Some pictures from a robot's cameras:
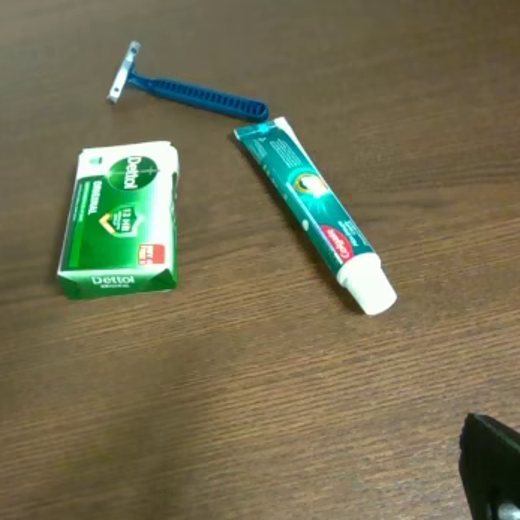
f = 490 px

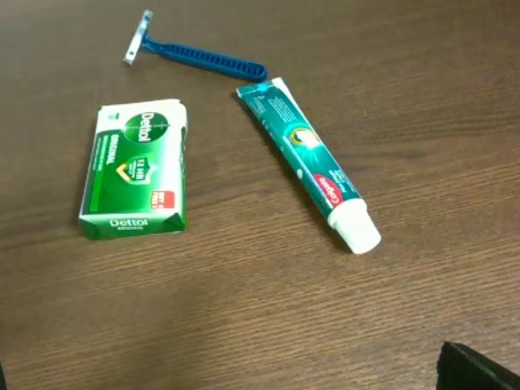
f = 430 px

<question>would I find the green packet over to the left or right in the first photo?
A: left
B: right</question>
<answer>A</answer>
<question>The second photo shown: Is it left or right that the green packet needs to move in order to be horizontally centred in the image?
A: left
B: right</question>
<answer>B</answer>
